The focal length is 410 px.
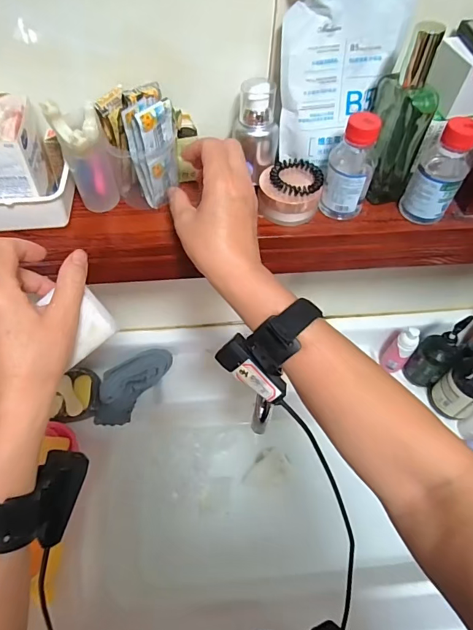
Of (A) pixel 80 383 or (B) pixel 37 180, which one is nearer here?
(B) pixel 37 180

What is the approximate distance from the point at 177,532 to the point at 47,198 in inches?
23.87

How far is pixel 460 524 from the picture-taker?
0.261 metres

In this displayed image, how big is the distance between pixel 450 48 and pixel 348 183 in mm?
142

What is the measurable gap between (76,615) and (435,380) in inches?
26.83

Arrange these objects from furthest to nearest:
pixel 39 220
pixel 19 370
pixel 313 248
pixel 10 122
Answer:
pixel 313 248 → pixel 39 220 → pixel 10 122 → pixel 19 370

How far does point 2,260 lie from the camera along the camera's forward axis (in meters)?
0.295

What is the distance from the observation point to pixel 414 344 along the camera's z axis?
0.732 metres

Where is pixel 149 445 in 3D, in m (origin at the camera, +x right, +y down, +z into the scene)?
(-0.161, 0.240, 0.751)

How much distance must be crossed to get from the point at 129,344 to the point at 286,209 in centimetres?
44.7

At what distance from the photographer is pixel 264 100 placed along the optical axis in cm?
38.4

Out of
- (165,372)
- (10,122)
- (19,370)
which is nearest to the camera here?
(19,370)

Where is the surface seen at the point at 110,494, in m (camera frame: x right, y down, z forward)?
(-0.216, 0.306, 0.698)

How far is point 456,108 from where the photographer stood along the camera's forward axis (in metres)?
0.375

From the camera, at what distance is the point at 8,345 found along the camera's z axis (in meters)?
0.283

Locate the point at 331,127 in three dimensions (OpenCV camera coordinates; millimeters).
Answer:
(95, -188, 404)

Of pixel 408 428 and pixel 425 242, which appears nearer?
pixel 408 428

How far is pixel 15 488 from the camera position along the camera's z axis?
283 millimetres

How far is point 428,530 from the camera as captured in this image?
276mm

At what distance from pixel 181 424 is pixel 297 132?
1.857ft

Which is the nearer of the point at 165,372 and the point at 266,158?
the point at 266,158

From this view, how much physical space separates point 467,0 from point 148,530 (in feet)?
2.690

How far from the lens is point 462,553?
25.2cm
